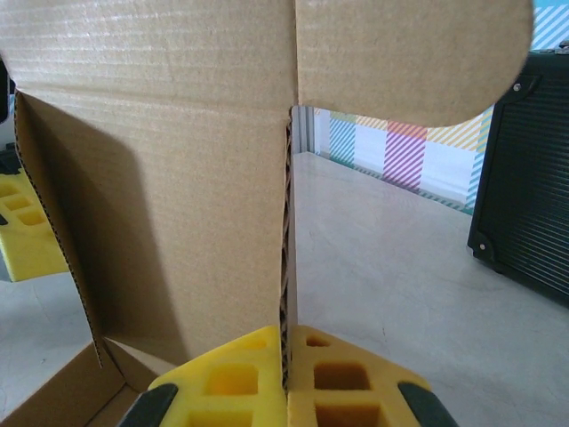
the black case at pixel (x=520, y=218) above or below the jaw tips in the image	Above
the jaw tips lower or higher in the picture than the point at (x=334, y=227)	Lower
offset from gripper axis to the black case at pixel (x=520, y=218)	Right by 0.220 m / down by 0.073 m
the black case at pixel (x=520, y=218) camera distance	0.322 m
